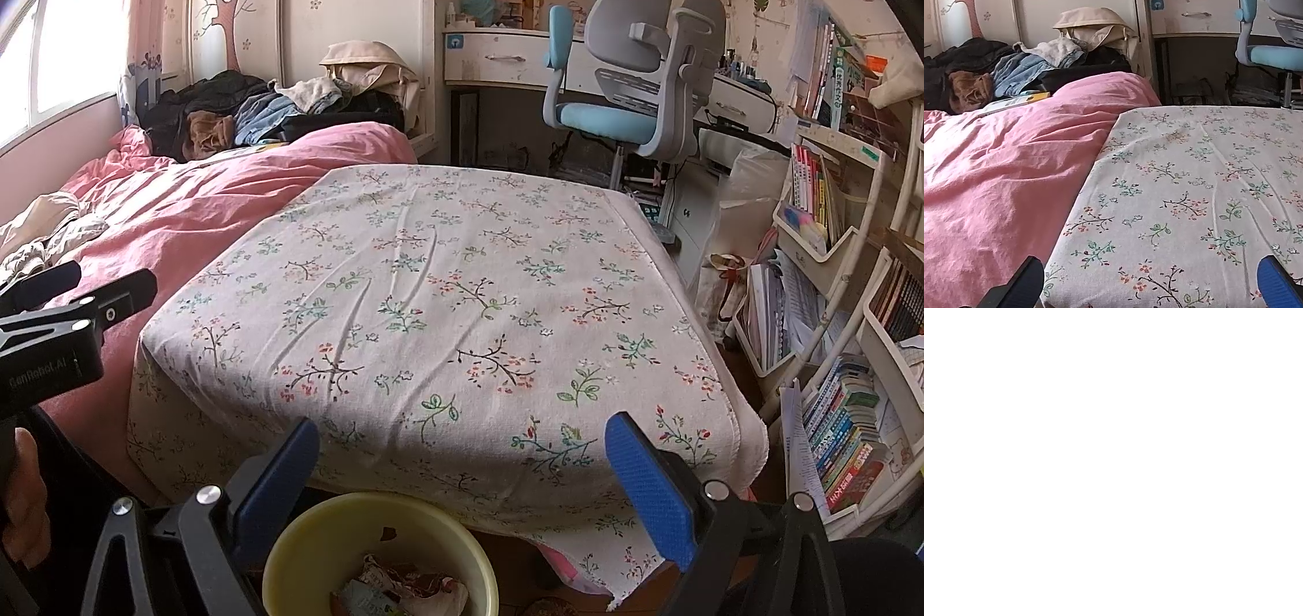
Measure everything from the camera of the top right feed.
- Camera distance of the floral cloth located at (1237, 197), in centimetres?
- Looks like 28.7 cm.
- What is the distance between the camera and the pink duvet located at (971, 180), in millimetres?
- Around 337 mm.
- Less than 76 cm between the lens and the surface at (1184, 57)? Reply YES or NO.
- NO
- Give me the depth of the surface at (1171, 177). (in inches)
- 13.8 in.
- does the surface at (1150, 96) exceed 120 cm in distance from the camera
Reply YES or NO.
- NO
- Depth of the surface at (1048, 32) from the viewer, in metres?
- I'd say 1.201 m.
